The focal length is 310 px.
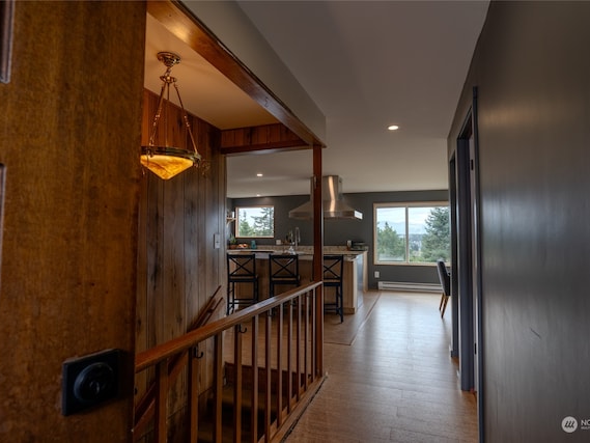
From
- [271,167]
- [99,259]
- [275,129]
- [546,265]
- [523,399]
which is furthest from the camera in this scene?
[271,167]

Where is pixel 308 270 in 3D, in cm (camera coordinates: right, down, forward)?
(22, 79, 502)

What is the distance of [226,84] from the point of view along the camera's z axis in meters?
2.12

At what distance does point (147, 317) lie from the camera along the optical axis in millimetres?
2198

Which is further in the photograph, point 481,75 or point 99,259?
point 481,75

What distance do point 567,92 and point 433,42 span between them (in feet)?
3.67

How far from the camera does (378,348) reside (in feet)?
11.3

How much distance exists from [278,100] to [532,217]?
4.56 feet

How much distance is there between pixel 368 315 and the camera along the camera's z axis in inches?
190

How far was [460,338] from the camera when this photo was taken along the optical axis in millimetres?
2518

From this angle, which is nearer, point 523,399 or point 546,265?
point 546,265

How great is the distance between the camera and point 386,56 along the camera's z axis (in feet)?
5.74

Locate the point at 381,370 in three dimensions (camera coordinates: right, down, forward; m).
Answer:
(0.81, 1.39, 2.87)

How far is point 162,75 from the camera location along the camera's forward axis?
6.56ft

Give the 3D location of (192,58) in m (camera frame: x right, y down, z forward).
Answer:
(-0.59, -0.93, 1.81)

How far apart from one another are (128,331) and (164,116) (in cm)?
214

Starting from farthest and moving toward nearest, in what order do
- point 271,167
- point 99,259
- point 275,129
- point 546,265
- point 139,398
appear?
point 271,167 > point 275,129 > point 139,398 > point 546,265 > point 99,259

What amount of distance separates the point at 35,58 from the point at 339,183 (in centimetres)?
515

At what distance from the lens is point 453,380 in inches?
103

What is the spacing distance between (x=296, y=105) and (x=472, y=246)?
1.74 metres

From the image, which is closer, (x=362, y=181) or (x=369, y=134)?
(x=369, y=134)

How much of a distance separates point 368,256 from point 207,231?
5.09 meters

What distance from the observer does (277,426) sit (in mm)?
1962
